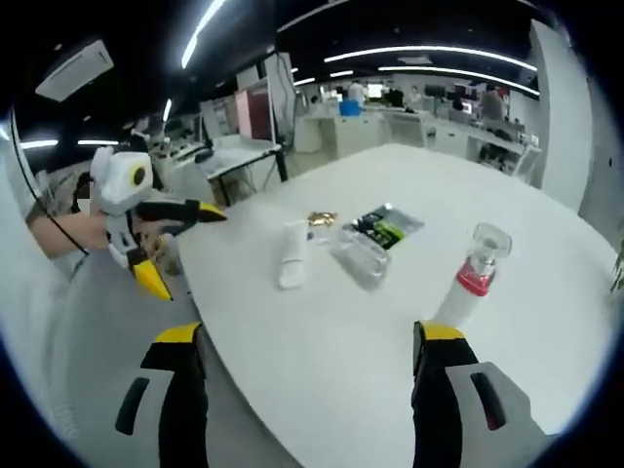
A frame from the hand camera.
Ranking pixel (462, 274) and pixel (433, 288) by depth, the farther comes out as pixel (433, 288).
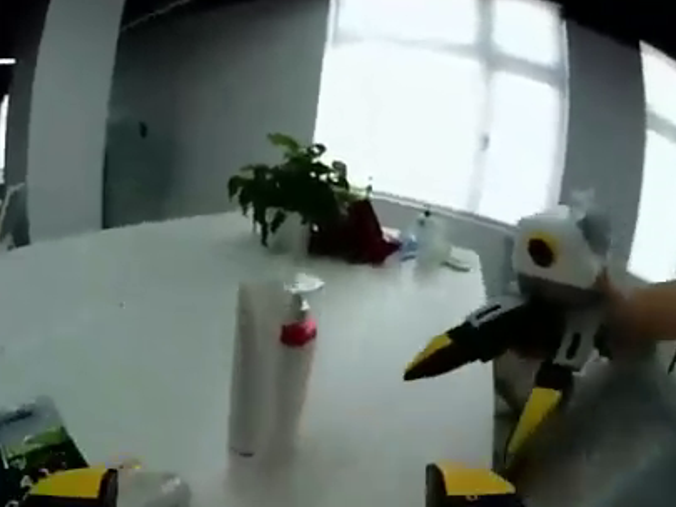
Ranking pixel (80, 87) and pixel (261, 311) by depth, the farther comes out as pixel (80, 87).
